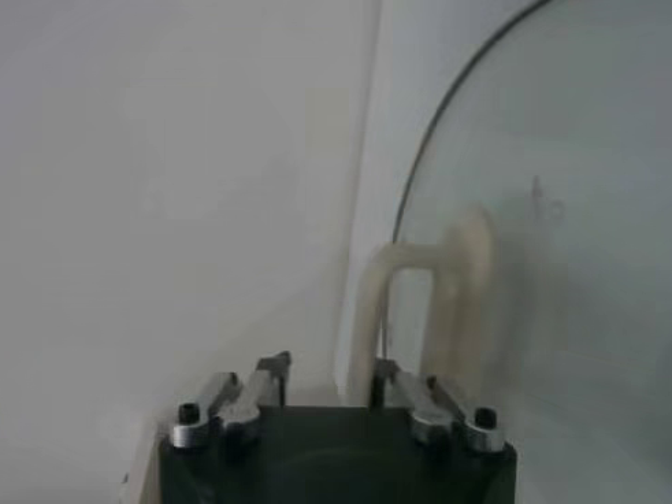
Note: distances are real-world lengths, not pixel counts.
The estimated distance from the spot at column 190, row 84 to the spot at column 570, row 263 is 0.343 metres.
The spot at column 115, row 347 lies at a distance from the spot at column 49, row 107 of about 0.239 metres.
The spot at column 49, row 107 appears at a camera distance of 0.371 metres.
